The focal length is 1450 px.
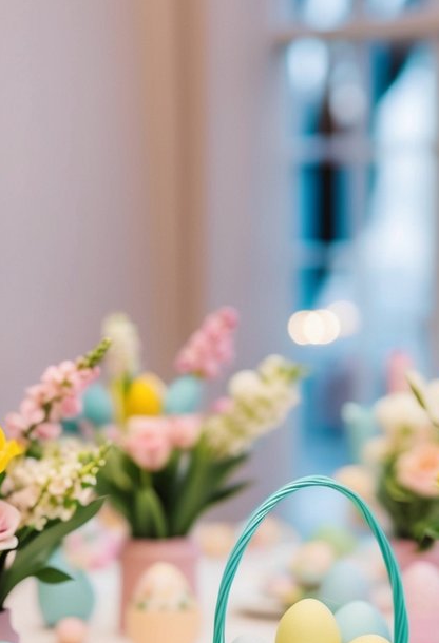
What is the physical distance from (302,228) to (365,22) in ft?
2.29

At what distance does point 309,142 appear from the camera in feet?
16.1

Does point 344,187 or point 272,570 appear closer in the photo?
point 272,570

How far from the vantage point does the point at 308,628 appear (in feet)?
3.63

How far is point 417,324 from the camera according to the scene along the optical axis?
4.70 m

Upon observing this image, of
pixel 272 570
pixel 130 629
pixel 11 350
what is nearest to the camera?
pixel 130 629

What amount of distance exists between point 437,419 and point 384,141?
10.7 ft

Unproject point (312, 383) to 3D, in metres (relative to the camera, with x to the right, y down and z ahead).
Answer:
(0.31, 0.21, 4.88)

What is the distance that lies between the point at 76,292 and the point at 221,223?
1.92 ft

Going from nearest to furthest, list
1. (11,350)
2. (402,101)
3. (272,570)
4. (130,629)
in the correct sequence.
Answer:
(130,629) → (272,570) → (11,350) → (402,101)

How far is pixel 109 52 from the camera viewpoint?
4.46 metres

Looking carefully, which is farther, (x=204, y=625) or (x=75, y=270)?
(x=75, y=270)

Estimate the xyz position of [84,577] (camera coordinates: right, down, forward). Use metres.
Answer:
(-0.18, 0.34, 1.94)

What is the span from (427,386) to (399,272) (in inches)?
106

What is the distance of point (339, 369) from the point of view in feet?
15.9

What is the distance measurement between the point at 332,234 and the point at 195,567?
300 centimetres

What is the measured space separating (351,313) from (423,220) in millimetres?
391

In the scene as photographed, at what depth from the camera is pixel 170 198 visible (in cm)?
462

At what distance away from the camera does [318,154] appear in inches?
193

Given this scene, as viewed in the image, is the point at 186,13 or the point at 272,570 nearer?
the point at 272,570

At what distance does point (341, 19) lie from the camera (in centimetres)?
483

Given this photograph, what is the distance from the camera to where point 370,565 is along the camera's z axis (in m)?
2.11

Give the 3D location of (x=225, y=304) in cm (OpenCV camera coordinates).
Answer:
(2, -5, 465)
